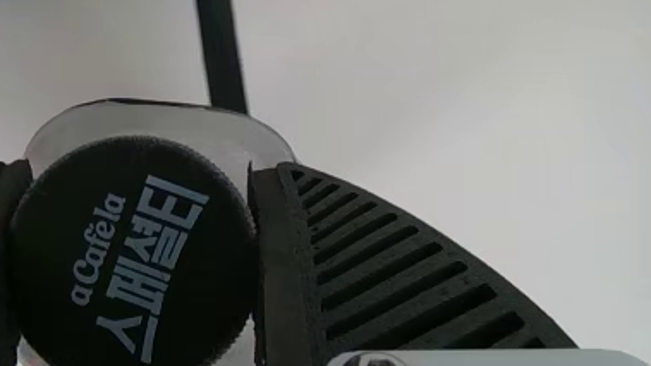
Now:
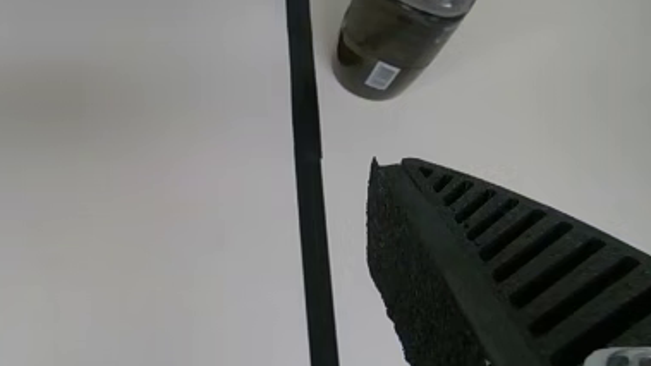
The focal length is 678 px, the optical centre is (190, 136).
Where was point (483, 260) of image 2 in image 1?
on the gripper
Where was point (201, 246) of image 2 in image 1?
out of view
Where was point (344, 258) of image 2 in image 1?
out of view
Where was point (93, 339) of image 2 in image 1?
out of view
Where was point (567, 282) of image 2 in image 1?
on the gripper
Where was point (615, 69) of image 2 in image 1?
out of view
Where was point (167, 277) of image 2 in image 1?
out of view
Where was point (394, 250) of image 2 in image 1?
on the gripper
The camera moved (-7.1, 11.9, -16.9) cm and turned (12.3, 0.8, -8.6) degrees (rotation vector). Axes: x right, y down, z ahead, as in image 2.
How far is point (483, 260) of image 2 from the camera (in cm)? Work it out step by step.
In image 1: it moves with the camera, so can't triangulate
Depth by eye: about 8.9 cm
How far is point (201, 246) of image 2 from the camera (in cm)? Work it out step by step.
In image 1: out of view, so can't triangulate
Depth by eye: about 44.2 cm
